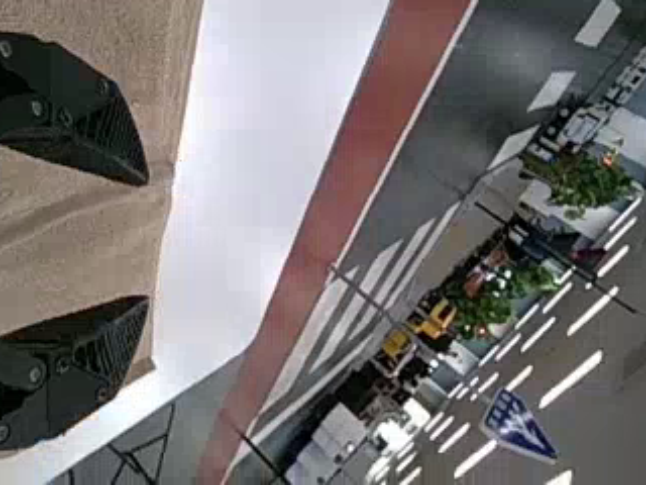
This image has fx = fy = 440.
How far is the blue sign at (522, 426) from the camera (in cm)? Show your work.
True size ≈ 41.5 cm
Edge pixels: (489, 410), (547, 439)
Size in pixels = √((547 − 489)² + (439 − 410)²) = 65 px
Depth = focal length × true size / size in pixels = 440 × 41.5 / 65 = 280.9 cm
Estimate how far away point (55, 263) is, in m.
0.31
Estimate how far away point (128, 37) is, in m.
0.23
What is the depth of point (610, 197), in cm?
813.1
